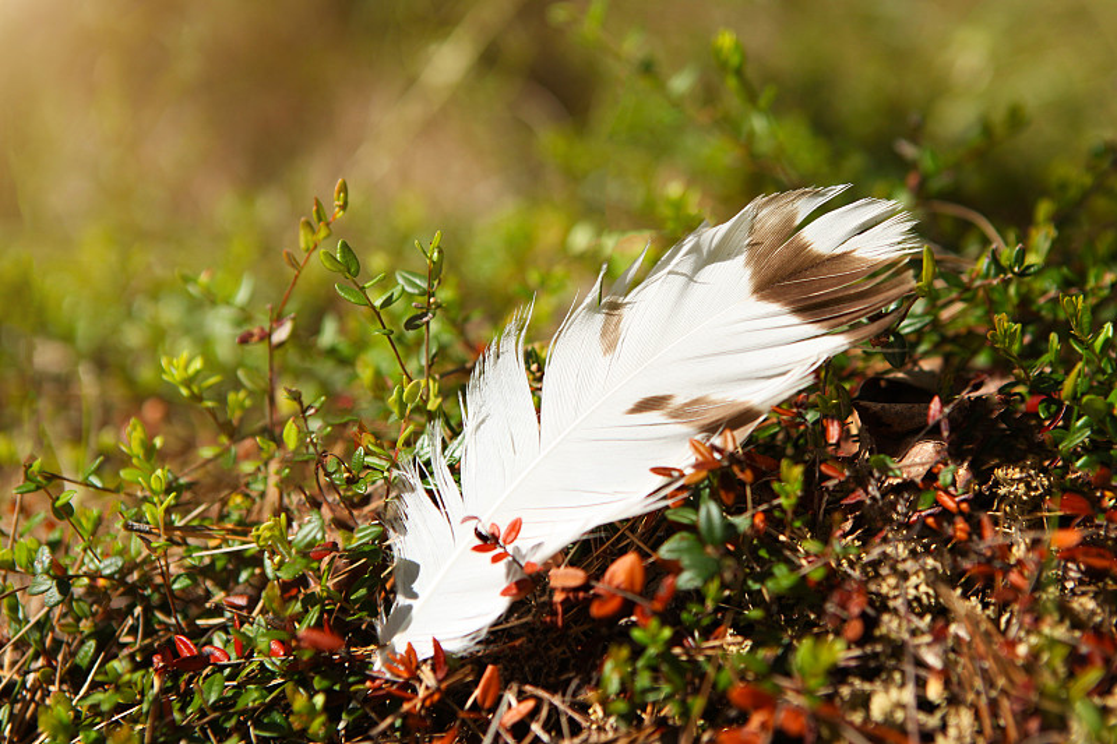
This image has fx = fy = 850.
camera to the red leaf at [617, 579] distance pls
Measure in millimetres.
About 134mm
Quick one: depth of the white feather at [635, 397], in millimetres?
About 146mm
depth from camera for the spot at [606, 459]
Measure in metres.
About 0.145m
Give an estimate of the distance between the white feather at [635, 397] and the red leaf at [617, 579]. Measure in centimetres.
About 3.1cm
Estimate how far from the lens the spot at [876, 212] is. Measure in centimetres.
About 14.4cm
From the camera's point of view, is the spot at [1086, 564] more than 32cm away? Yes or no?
No
